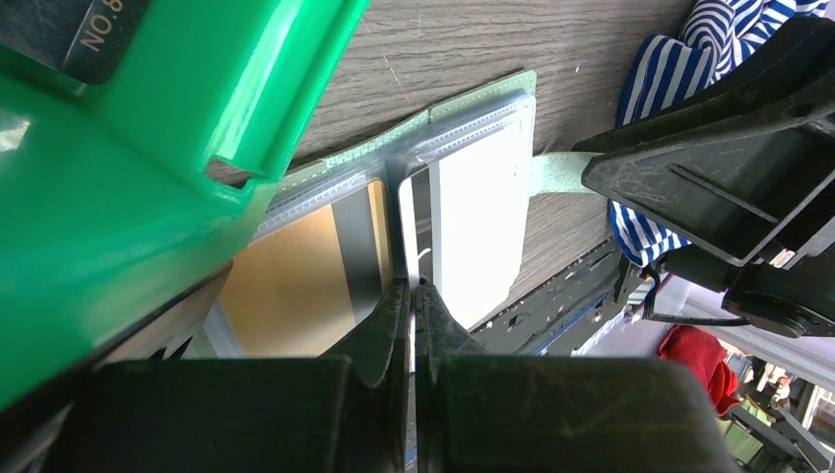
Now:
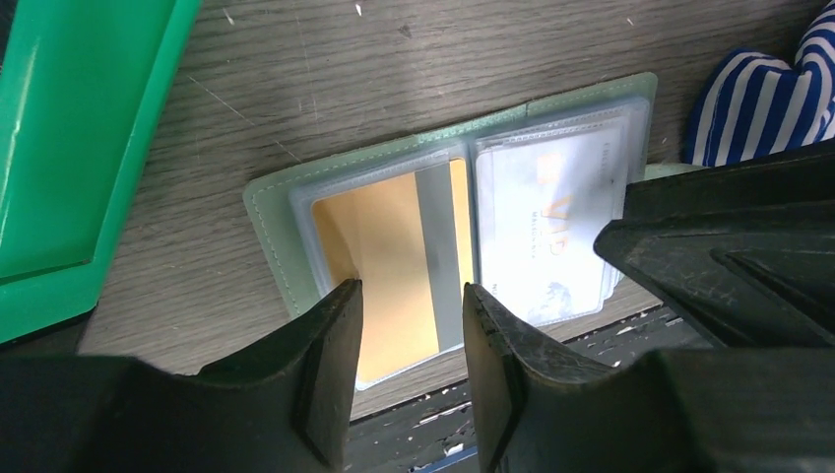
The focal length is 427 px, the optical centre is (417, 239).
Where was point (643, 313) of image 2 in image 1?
[580, 259]
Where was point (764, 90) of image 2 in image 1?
[680, 59]
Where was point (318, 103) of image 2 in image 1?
[422, 17]
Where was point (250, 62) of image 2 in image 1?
out of view
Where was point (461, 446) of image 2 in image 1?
hidden
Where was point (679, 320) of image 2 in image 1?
[597, 265]
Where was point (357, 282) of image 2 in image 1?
moved
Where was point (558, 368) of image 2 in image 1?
on the gripper
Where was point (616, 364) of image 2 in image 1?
[561, 308]
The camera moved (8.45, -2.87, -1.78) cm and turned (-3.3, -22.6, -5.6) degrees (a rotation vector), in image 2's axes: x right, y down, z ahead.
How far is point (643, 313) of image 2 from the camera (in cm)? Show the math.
Match in image 1: (580, 259)
Lens distortion: small
Corrected for the turn = (580, 259) rotated by (3.3, 22.6, 5.6) degrees = (818, 266)
Parallax in x = 818 − 643 = 175 px
Pixels from centre = 818 − 417 = 401 px
Depth = (focal length × move right − pixels from centre × move ahead) / parallax = (427 × 8.45 − 401 × (-1.78)) / 175 = (3608.15 − (-713.78)) / 175 = 4321.93 / 175 = 24.7 cm
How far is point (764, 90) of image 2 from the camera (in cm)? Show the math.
Match in image 1: (680, 59)
Lens distortion: small
Corrected for the turn = (680, 59) rotated by (3.3, 22.6, 5.6) degrees = (1060, -15)
Parallax in x = 1060 − 764 = 296 px
Pixels from centre = 1060 − 417 = 643 px
Depth = (focal length × move right − pixels from centre × move ahead) / parallax = (427 × 8.45 − 643 × (-1.78)) / 296 = (3608.15 − (-1144.54)) / 296 = 4752.69 / 296 = 16.1 cm
